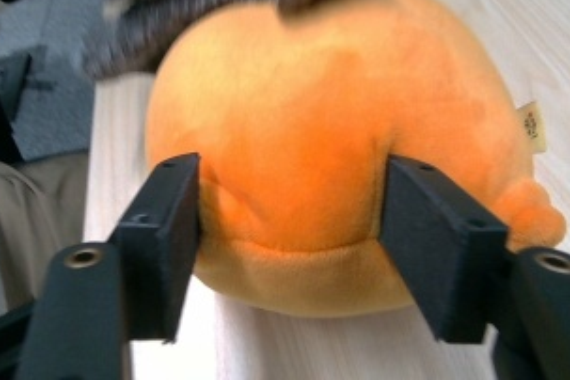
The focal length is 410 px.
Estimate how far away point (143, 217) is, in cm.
6.9
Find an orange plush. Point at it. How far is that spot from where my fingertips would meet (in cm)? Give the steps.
Where the fingertips would meet: pixel (284, 178), depth ≈ 11.2 cm
Orange plush: pixel (341, 83), depth ≈ 8.8 cm
Ahead = object depth − fingertip depth = 8.8 − 11.2 = -2.4 cm
Right of the fingertips ≈ 1.0 cm
Down from the fingertips ≈ -2.2 cm
Distance = √(ahead² + right² + down²) = √((-2.4)² + 1.0² + (-2.2)²) = 3.4 cm
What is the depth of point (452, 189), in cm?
7.6
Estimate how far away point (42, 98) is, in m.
1.228
